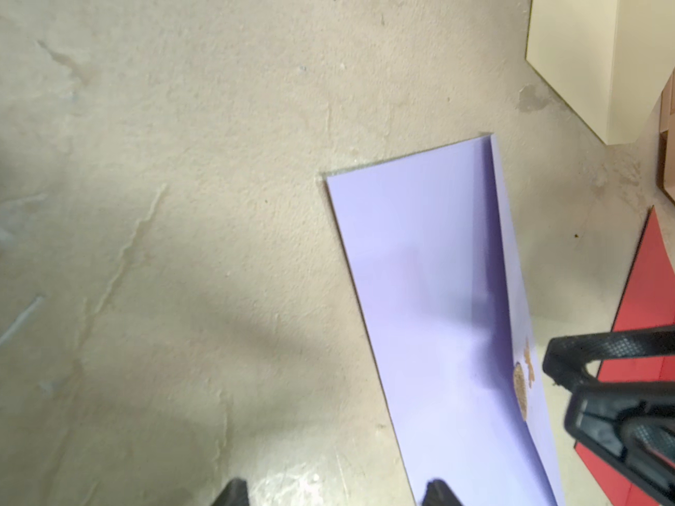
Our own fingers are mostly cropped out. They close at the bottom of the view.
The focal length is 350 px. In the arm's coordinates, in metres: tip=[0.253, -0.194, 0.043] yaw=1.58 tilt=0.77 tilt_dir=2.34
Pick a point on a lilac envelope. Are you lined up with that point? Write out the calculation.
Lilac envelope: at (424, 216)
Where the gripper would land if it went straight down: (294, 461)
Error right in the image ~ 0.059 m
Error up in the image ~ 0.086 m
Image right, in the arm's axes = (cos(yaw), sin(yaw)) = (cos(1.58), sin(1.58)) = (-0.009, 1.000)
Image up, in the arm's axes = (-sin(yaw), cos(yaw)) = (-1.000, -0.009)
Move = error right * image right + error up * image up = 0.059 * (-0.009, 1.000) + 0.086 * (-1.000, -0.009) = (-0.087, 0.058) m
New position = tip + move = (0.253, -0.194) + (-0.087, 0.058) = (0.166, -0.136) m
Distance to move = sqrt((-0.087)**2 + 0.058**2) = 0.105 m
Lined up (within 0.02 m)? 0.105 >= 0.02, so no
